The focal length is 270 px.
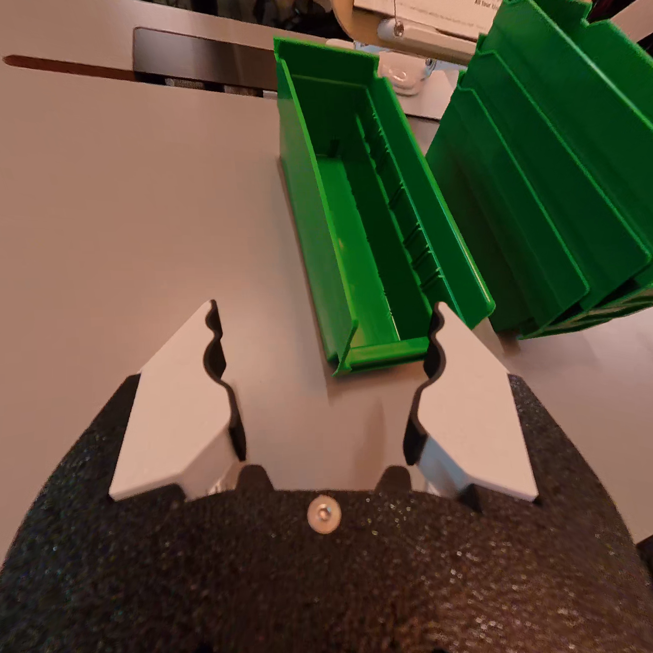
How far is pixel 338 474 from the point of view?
0.215m

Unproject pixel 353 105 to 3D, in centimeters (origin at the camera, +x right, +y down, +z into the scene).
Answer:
(3.0, -24.4, 30.3)

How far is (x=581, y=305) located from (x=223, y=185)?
1.160ft

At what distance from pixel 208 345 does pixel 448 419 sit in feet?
0.265

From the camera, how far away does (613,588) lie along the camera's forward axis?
0.045 m

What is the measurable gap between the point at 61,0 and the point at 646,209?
25.88 inches

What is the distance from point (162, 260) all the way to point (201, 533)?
0.256 metres

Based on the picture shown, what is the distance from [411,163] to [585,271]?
16.3cm

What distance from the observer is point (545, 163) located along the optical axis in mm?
233

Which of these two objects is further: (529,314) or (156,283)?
(529,314)

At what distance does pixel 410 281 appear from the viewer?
0.247 metres

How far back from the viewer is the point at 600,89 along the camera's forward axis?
7.57 inches

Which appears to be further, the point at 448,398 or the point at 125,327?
the point at 125,327

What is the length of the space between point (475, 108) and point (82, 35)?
1.543 ft

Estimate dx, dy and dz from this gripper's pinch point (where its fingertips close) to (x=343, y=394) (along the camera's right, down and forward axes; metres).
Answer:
(0.015, 0.074, 0.088)

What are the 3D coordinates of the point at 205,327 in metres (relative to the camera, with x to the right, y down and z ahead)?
(-0.047, 0.000, 0.107)

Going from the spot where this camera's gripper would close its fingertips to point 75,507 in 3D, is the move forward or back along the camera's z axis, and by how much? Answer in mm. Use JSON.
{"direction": "back", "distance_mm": 98}

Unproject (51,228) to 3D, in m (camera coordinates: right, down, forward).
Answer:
(-0.236, -0.084, 0.235)

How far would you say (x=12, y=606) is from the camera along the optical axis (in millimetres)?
43

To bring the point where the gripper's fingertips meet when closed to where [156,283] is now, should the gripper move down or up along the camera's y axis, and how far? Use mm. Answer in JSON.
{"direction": "up", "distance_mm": 23}

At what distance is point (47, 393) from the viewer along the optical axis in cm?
19.1

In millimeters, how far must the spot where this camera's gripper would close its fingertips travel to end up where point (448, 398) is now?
89

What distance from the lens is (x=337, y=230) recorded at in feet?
1.011

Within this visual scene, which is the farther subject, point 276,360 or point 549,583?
point 276,360

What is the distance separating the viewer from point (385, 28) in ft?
0.979

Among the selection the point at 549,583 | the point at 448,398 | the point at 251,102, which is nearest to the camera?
the point at 549,583

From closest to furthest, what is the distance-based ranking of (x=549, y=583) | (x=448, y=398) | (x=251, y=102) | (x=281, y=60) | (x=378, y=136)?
(x=549, y=583)
(x=448, y=398)
(x=281, y=60)
(x=378, y=136)
(x=251, y=102)
